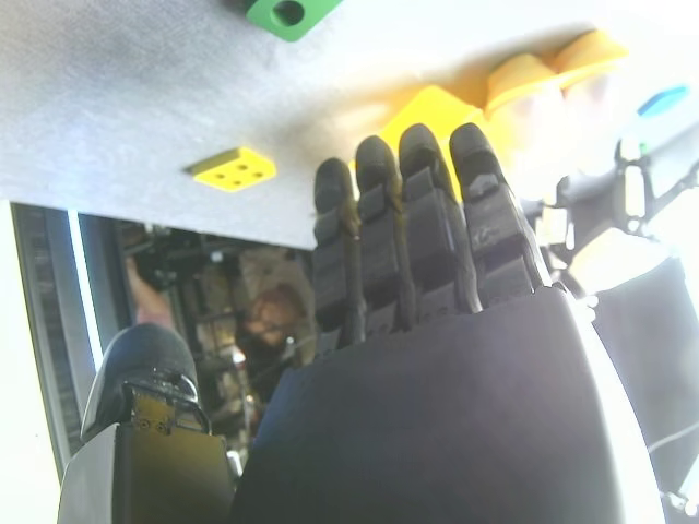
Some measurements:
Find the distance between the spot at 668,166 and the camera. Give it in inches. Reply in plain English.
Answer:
Looking through the camera, the spot at 668,166 is about 19.3 in away.
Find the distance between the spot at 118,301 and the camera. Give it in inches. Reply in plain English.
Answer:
Looking through the camera, the spot at 118,301 is about 16.6 in away.
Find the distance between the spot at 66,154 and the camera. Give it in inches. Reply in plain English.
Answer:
Looking through the camera, the spot at 66,154 is about 7.1 in away.
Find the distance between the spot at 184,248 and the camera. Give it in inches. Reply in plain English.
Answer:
Looking through the camera, the spot at 184,248 is about 32.7 in away.
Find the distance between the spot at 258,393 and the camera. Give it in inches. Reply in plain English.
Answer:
Looking through the camera, the spot at 258,393 is about 50.1 in away.
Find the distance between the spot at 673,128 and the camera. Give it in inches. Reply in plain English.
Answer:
Looking through the camera, the spot at 673,128 is about 16.5 in away.
